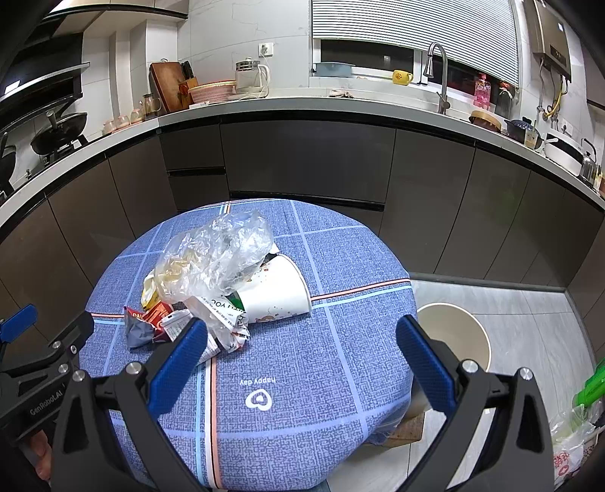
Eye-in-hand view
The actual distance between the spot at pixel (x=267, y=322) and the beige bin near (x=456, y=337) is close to 41.5 cm.
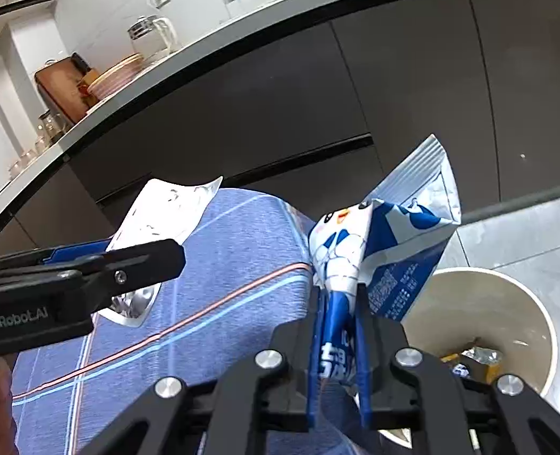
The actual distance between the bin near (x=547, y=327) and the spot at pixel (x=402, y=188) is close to 22.1 cm.
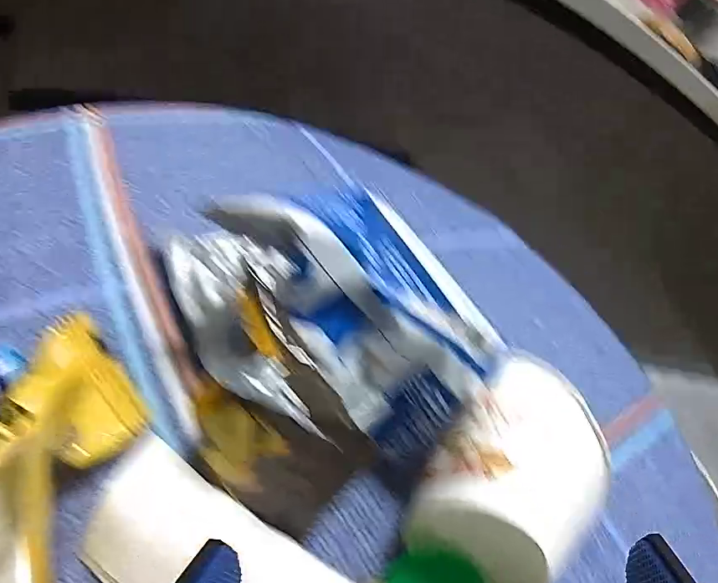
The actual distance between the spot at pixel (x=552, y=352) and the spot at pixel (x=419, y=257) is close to 13.9 cm.
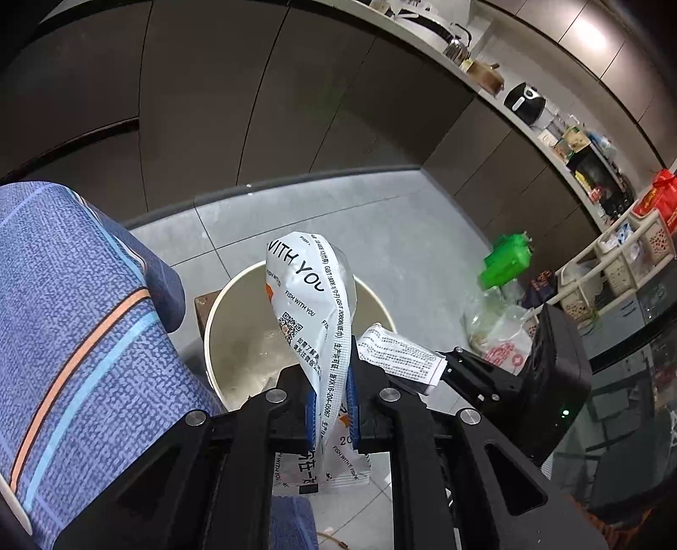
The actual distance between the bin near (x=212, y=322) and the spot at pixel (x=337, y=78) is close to 84.5 cm.
